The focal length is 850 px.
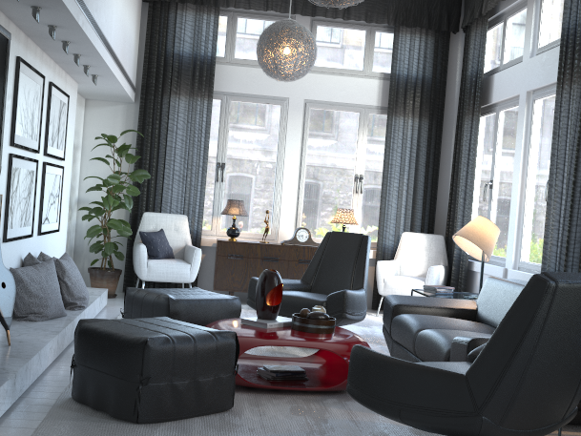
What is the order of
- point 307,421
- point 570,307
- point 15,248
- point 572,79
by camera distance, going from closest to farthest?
point 570,307, point 307,421, point 15,248, point 572,79

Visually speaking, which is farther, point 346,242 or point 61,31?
point 346,242

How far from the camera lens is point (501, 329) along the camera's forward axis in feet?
9.63

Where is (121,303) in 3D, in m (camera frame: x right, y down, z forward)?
(-1.51, 0.77, 7.54)

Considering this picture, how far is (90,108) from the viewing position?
8.40 m

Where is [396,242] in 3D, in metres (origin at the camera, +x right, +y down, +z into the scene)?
(1.08, 0.25, 8.59)

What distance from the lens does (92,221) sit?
27.6 ft

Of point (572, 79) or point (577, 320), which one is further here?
point (572, 79)

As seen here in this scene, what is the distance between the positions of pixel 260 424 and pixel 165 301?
5.20 feet

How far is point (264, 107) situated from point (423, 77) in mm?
1644

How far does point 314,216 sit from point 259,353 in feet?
10.9

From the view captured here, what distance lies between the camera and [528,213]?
6916 mm

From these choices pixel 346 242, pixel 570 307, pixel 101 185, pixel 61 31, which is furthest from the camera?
pixel 101 185

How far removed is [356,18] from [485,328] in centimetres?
437

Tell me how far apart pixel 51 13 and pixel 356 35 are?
15.5 ft

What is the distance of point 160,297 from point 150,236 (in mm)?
2732

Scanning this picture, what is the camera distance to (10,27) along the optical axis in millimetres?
4713

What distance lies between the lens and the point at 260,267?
8.11 meters

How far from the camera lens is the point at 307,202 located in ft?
28.4

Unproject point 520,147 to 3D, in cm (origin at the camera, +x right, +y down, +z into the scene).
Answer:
(191, -59, 704)

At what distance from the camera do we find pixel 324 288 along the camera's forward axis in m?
6.37

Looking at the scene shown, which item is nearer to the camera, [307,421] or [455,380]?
[455,380]

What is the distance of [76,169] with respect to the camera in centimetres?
823
